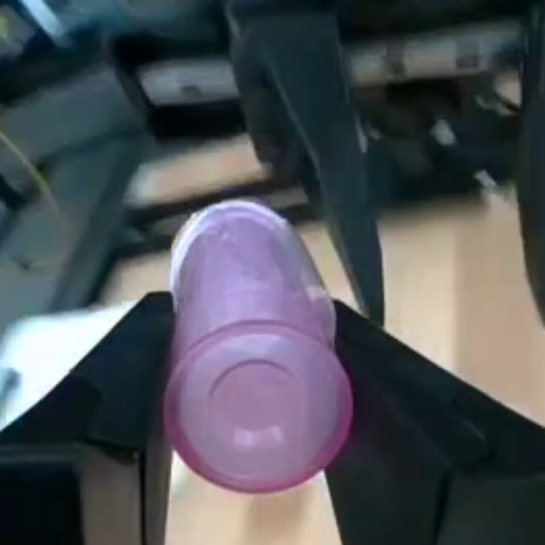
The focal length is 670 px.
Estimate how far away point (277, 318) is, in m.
0.08
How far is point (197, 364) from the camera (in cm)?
8.0
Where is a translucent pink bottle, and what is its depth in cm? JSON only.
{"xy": [248, 356], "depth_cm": 7.9}
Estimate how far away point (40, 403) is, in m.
0.07
